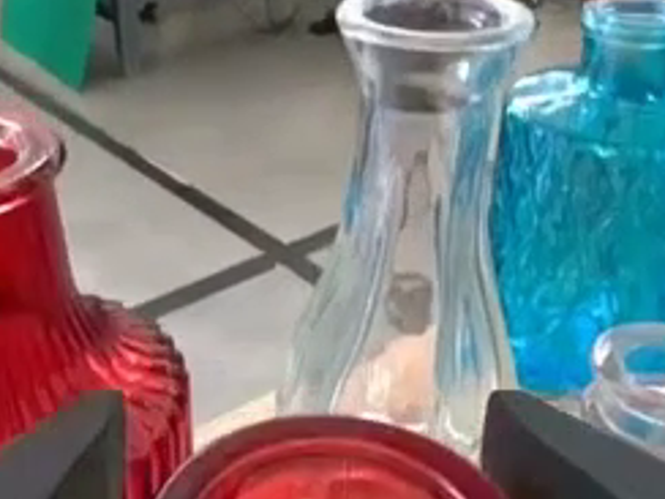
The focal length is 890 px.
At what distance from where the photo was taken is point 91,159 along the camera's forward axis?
2.748 m

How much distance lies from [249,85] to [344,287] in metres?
3.218

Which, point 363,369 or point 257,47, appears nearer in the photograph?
point 363,369

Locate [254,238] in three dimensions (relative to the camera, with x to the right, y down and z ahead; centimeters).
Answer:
(-21.3, -2.8, 234.8)

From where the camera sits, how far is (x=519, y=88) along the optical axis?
252 mm

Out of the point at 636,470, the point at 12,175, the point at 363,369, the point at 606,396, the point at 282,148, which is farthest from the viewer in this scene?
the point at 282,148

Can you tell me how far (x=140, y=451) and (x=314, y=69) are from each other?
3438 millimetres

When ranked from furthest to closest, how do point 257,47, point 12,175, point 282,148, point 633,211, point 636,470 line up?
point 257,47 > point 282,148 > point 633,211 > point 12,175 > point 636,470

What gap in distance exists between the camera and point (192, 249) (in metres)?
2.282

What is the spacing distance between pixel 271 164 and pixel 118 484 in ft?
8.769

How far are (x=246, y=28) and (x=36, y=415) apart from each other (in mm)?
3914

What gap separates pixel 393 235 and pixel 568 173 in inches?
3.13

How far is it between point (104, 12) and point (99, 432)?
3.644m

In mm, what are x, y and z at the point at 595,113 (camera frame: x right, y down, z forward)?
(67, -35, 236)

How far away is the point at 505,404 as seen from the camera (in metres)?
0.104

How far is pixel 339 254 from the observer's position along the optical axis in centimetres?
18.6

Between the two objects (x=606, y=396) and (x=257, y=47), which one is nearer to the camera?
(x=606, y=396)

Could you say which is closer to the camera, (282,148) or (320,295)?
(320,295)

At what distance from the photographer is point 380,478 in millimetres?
90

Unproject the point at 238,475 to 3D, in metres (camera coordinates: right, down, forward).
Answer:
(-0.010, 0.023, 0.089)

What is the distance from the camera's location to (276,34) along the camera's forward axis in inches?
150.44

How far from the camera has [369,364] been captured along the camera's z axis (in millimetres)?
187

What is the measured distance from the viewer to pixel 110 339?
129mm
